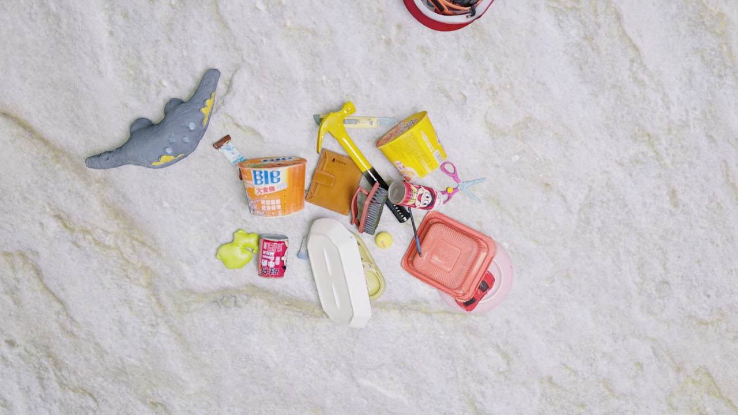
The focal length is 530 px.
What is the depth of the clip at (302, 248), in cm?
123.9
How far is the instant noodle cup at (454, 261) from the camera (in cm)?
120.2
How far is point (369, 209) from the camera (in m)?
1.16
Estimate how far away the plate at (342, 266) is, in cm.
118.2
